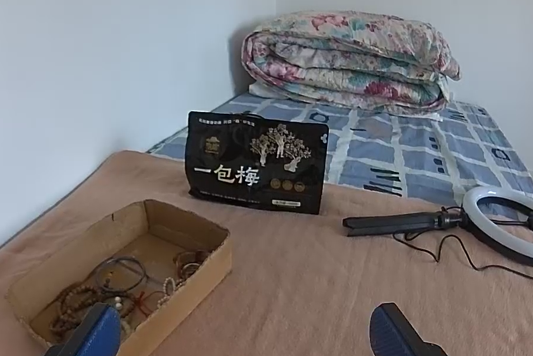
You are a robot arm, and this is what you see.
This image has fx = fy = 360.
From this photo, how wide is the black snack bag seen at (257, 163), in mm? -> 151 millimeters
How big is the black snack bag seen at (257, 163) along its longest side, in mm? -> 234 millimeters
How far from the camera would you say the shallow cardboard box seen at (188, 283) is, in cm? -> 38 centimeters
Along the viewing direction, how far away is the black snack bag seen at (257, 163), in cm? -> 58 centimeters
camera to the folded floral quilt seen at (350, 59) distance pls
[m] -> 1.08 meters
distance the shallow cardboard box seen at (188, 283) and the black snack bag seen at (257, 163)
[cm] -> 27 centimeters
